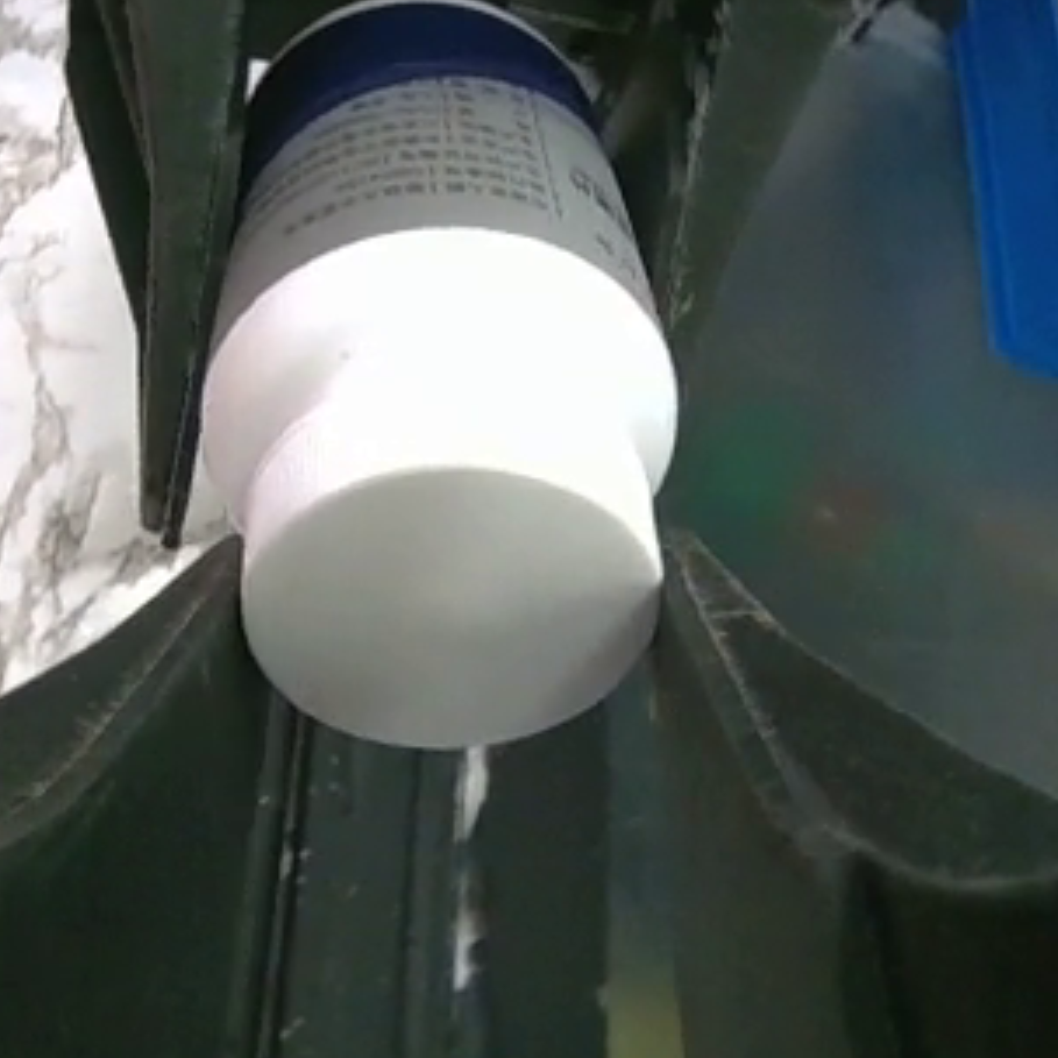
> With the gripper opened to 0.021 m, will the white cap seen at <448, 535> fit between the fingers?
No.
> How far does the pill bottle seen at <441, 392> lie from the point of view of this shot? Tell me briefly.
About 0.117 m from the camera.
> Estimate the true distance between the pill bottle seen at <441, 392> and the white cap seen at <448, 535>. Answer in a sentence.
My estimate is 0.012 m.
